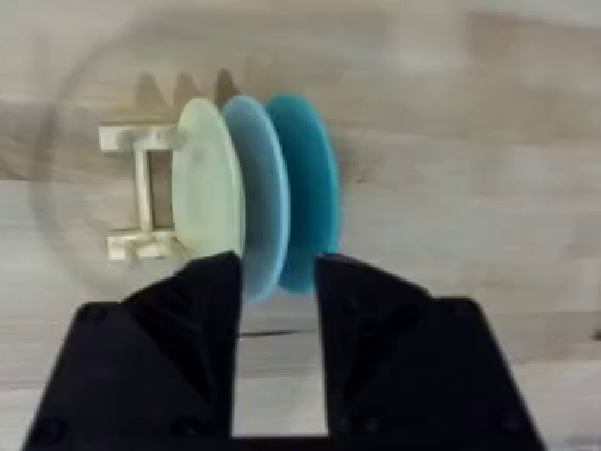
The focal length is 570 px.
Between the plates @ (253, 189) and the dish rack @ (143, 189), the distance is 9.8 cm.
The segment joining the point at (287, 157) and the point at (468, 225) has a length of 19.9 cm.
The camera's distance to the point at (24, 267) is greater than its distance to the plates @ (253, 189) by 5.9 cm.
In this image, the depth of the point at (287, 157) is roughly 30.5 cm.
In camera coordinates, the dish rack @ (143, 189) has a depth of 35.2 cm.
